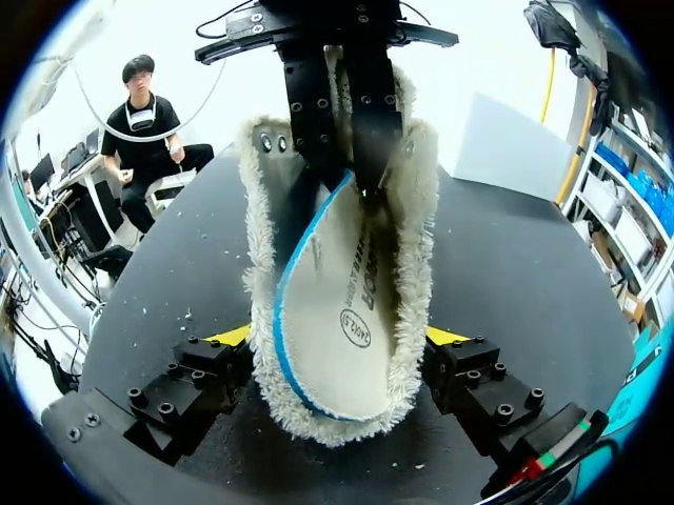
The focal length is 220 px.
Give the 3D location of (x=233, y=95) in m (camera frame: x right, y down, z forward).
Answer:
(-0.708, -1.045, 1.106)

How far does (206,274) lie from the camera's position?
0.145 m

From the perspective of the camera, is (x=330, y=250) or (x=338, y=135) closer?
(x=330, y=250)

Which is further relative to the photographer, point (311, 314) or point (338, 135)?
point (338, 135)

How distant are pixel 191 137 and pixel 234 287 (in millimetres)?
1799

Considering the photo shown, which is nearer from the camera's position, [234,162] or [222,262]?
[222,262]

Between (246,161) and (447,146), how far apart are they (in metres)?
0.327

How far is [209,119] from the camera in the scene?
1.207 meters

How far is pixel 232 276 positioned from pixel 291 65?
13.8 centimetres

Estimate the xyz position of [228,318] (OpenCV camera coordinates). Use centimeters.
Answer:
(-6.9, 4.3, 12.3)

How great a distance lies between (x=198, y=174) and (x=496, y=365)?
1.234 ft

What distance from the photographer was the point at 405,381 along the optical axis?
72mm

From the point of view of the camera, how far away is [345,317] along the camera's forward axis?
0.261 ft

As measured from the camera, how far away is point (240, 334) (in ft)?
0.290

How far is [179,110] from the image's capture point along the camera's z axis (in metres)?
1.077

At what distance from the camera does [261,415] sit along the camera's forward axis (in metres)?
0.085

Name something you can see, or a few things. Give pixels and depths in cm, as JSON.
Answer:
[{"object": "insole", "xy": [337, 305], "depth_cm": 7.9}]

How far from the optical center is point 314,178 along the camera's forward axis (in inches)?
4.58
